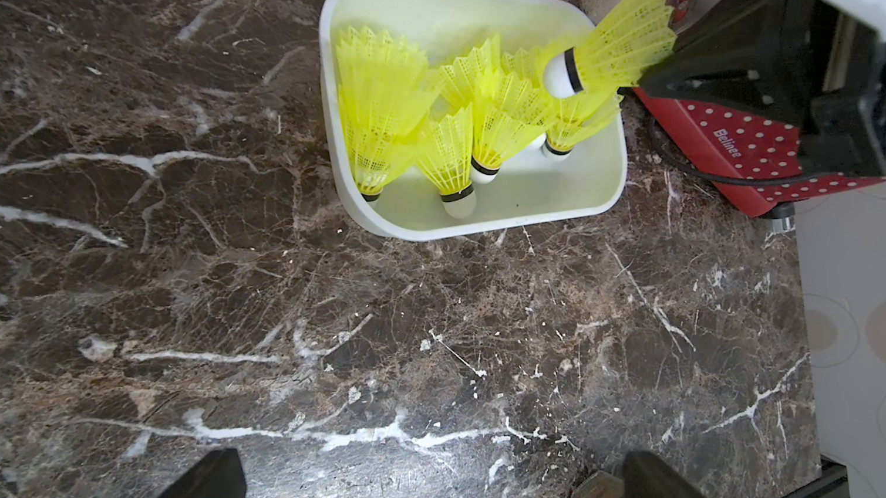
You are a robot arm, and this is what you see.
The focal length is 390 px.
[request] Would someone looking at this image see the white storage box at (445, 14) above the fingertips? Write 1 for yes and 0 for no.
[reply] 1
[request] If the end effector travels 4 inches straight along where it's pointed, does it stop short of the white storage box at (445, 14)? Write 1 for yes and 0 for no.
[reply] 1
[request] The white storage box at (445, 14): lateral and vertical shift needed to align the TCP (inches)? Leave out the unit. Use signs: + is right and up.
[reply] 0.4, 3.9
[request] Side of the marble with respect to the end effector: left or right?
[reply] left
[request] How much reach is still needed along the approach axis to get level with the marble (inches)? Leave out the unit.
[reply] 5.1
